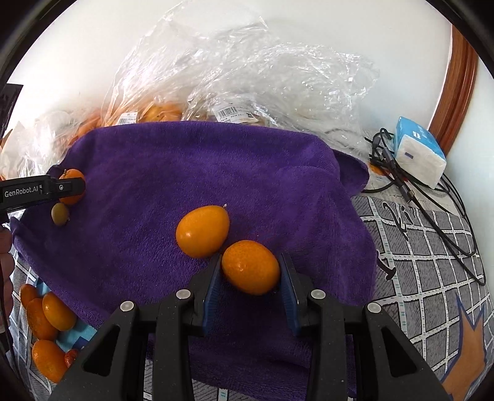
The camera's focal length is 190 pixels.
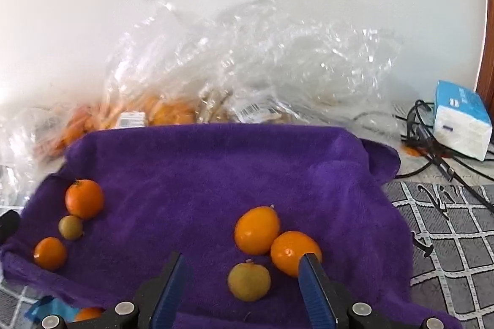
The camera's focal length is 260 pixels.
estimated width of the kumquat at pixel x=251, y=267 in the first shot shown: 3.5 cm.
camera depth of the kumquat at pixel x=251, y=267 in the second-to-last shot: 9.9 cm.
